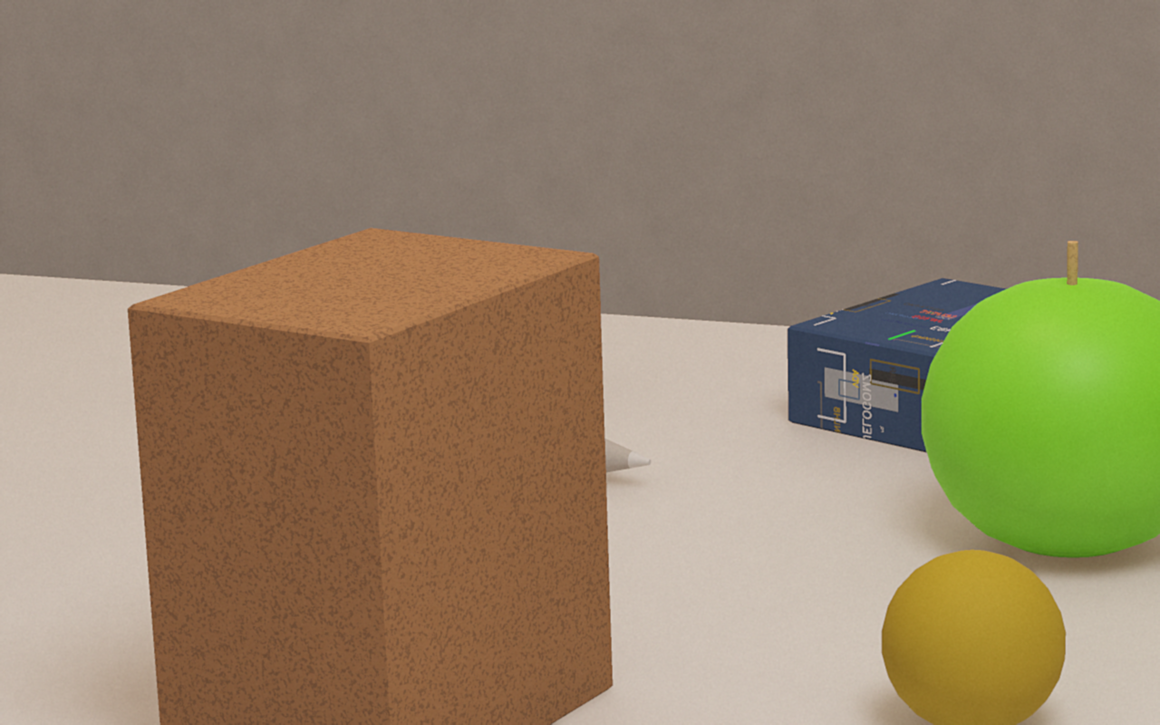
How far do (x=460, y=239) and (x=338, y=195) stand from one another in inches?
143.34

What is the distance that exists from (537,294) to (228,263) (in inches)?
149.87

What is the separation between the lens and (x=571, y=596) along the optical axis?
0.568 m

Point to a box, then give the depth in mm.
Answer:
(377, 486), 508 mm

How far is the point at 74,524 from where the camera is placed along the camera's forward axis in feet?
2.324

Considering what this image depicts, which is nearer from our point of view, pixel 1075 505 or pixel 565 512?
pixel 565 512

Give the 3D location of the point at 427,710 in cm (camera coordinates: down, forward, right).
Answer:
(6.7, 53.0, -2.9)

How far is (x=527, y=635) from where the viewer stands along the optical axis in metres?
0.556

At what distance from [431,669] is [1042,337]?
0.181 metres

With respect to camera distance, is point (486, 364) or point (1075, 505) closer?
point (486, 364)

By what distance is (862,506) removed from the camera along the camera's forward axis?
0.701m

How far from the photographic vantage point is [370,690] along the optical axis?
0.521 metres

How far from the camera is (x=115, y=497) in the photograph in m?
0.729

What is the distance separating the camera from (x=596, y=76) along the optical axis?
3964mm

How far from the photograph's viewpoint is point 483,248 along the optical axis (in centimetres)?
56.9

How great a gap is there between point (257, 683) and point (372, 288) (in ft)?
0.263

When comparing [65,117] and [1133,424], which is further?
[65,117]

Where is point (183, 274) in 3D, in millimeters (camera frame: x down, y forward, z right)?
(-140, 4351, -627)
